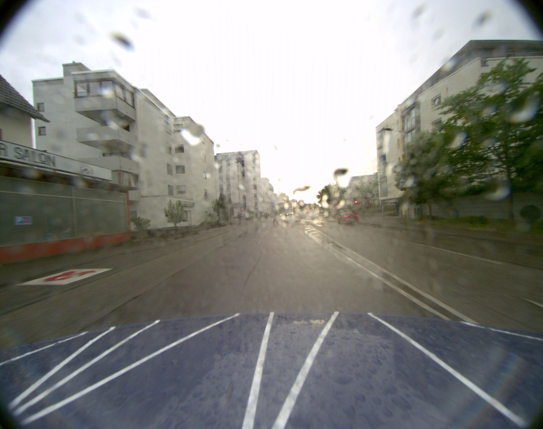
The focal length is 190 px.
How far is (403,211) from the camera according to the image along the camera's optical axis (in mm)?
26547

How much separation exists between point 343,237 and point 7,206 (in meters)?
14.8

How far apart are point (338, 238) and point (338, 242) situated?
5.13ft

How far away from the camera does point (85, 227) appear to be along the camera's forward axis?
920 cm

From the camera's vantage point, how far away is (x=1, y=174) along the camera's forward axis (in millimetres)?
6443

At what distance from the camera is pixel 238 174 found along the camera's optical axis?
5728 centimetres

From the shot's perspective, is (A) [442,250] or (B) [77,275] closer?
(B) [77,275]

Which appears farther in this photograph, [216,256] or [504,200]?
[504,200]

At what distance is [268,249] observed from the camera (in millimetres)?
8957

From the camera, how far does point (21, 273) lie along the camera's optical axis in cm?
566

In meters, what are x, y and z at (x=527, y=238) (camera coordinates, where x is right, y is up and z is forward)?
(11.78, -0.99, 8.81)

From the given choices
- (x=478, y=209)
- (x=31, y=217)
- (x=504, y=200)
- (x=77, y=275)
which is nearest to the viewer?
(x=77, y=275)

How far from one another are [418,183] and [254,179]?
5264 cm

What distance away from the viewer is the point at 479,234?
10.8m

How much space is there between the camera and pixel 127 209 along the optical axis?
1172cm

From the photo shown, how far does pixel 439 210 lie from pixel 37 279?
25545mm

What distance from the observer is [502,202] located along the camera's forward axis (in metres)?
12.8

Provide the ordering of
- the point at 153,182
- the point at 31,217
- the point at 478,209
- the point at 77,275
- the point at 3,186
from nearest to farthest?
the point at 77,275 < the point at 3,186 < the point at 31,217 < the point at 478,209 < the point at 153,182

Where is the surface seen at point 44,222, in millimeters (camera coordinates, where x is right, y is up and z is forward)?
(-9096, -248, 7599)

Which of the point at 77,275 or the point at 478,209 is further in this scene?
the point at 478,209

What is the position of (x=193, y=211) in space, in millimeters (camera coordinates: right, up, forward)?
(-10398, 620, 25039)

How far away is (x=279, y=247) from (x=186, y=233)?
7.92 meters

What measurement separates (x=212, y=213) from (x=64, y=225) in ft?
77.4
